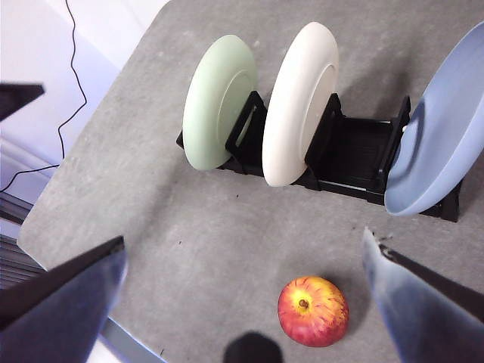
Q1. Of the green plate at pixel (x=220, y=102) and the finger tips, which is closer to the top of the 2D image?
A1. The green plate at pixel (x=220, y=102).

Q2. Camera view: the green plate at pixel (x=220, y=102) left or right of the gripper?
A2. Left.

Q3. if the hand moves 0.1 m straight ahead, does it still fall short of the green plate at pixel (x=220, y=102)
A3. Yes.

